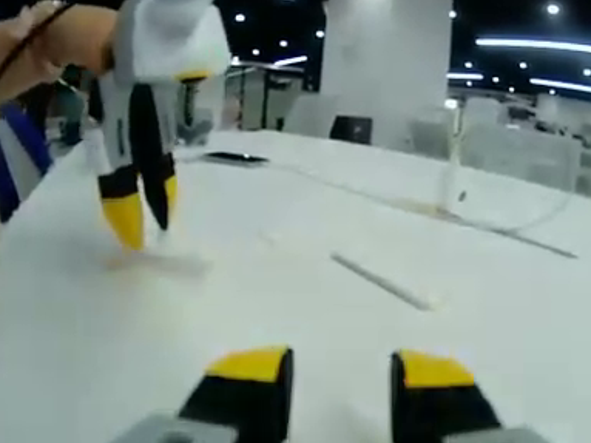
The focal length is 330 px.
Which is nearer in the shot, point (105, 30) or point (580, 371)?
point (580, 371)

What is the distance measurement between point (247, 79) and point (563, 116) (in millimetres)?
5543

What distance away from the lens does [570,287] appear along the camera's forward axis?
0.744 feet

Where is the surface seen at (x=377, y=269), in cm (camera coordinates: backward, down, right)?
(-27.7, 4.3, 7.1)

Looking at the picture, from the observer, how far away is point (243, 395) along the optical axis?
0.253 ft

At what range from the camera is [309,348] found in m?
0.18

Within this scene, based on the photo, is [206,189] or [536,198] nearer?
[206,189]

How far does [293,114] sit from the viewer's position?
2.16 m

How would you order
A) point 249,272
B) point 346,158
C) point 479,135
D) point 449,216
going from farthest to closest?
point 479,135
point 346,158
point 449,216
point 249,272

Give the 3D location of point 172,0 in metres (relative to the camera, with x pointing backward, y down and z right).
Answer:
(-0.144, -0.122, -0.075)

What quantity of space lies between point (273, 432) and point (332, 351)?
0.381 feet

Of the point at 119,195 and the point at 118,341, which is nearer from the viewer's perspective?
the point at 118,341

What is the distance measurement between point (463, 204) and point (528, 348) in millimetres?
390

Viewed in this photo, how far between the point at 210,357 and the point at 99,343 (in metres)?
0.07

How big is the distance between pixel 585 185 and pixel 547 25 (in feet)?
11.08

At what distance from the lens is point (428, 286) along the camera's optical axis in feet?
0.81

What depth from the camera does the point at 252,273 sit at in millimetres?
260

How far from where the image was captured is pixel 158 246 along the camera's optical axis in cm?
29.4

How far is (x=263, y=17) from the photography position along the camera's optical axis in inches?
182.65

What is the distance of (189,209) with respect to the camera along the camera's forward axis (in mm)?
408

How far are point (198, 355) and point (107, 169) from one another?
138 millimetres

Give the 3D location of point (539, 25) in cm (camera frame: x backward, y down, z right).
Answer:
(-298.8, -275.8, 337.2)

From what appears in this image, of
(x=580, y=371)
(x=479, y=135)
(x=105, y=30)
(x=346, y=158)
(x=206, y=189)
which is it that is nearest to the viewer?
(x=580, y=371)
